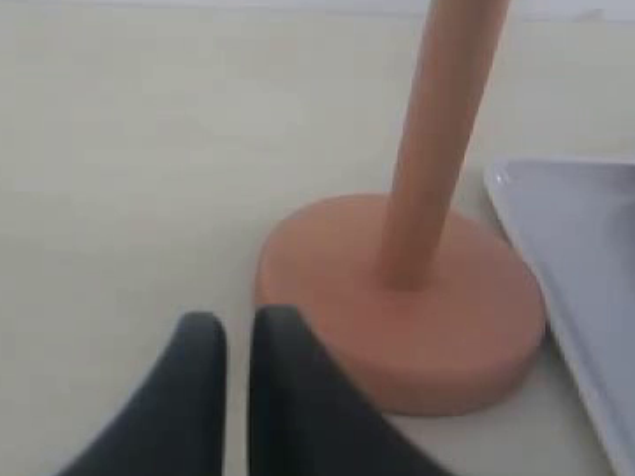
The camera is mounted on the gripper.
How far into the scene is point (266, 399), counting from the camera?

3.8 in.

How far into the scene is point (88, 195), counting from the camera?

17.9 in.

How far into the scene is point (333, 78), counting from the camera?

23.6 in.

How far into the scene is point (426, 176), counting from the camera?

13.9 in.

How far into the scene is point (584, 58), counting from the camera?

26.2 in.

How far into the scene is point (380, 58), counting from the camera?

25.0 in.

